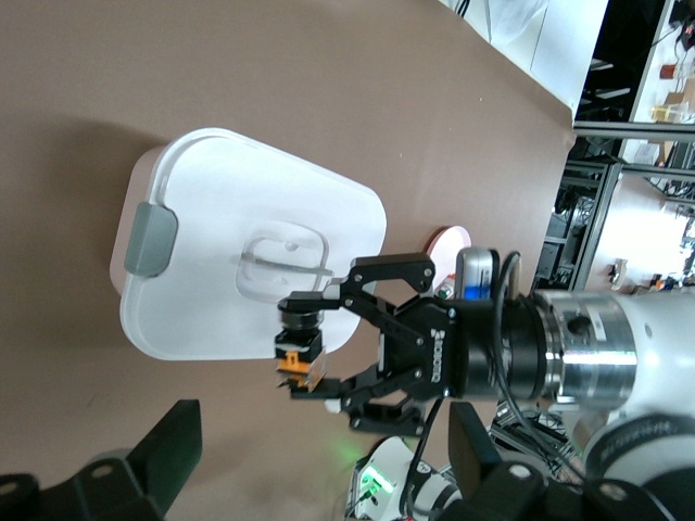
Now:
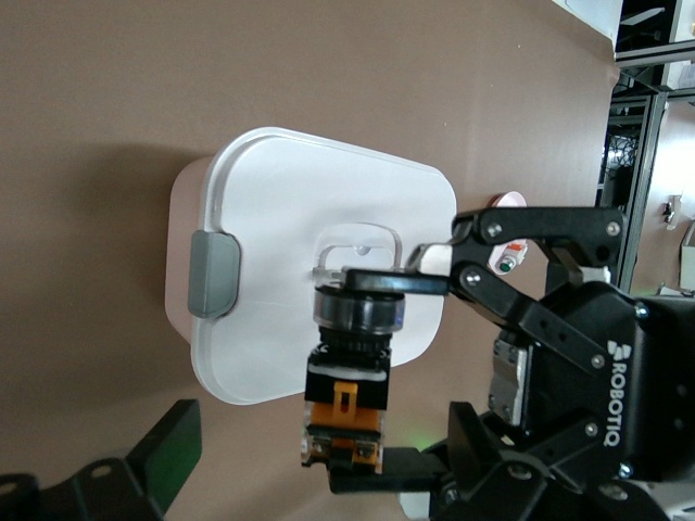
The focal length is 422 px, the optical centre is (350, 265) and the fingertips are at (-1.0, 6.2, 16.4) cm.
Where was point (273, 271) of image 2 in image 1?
[205, 248]
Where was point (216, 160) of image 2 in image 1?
[168, 147]
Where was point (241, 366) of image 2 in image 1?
[163, 322]
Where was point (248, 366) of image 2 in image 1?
[169, 324]
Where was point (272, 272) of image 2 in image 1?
[204, 249]
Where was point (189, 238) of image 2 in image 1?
[135, 207]
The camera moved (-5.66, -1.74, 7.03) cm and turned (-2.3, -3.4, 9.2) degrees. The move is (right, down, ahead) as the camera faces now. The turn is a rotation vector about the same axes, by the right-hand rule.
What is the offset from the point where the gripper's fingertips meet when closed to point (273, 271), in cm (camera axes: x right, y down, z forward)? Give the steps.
In image 1: (205, 248)
Lens distortion: small
Without the rotation = (205, 248) rotated by (2.3, 3.4, -9.2) degrees = (230, 253)
Shift in x = 230 - 273 = -43 px
Pixels from centre = 230 - 350 = -120 px
Depth = (focal length · move right - pixels from centre · move ahead) / shift = (422 · (-5.66) - (-120) · 7.03) / (-43) = (-2388.52 - (-843.6)) / (-43) = -1544.92 / (-43) = 35.9 cm
Right of the camera = (x - centre x) · depth / focal length = (273 - 350) · 35.9 / 422 = -6.6 cm
Down from the camera = (y - centre y) · depth / focal length = (271 - 265) · 35.9 / 422 = 0.5 cm
From the fingertips = (right, down, depth) - fingertips = (-6.6, 0.5, 35.9) - (-1.0, 6.2, 16.4) = (-5.6, -5.7, 19.5) cm
Between the fingers? no
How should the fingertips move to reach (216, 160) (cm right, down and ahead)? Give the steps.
In image 1: (168, 147)
Lens distortion: small
Without the rotation = (168, 147) rotated by (2.3, 3.4, -9.2) degrees = (178, 160)
Shift in x = 178 - 216 = -38 px
Pixels from centre = 178 - 350 = -172 px
Depth = (focal length · move right - pixels from centre · move ahead) / shift = (422 · (-5.66) - (-172) · 7.03) / (-38) = (-2388.52 - (-1209.16)) / (-38) = -1179.36 / (-38) = 31.0 cm
Right of the camera = (x - centre x) · depth / focal length = (216 - 350) · 31.0 / 422 = -9.8 cm
Down from the camera = (y - centre y) · depth / focal length = (160 - 265) · 31.0 / 422 = -7.7 cm
From the fingertips = (right, down, depth) - fingertips = (-9.8, -7.7, 31.0) - (-1.0, 6.2, 16.4) = (-8.8, -13.9, 14.6) cm
Between the fingers? no
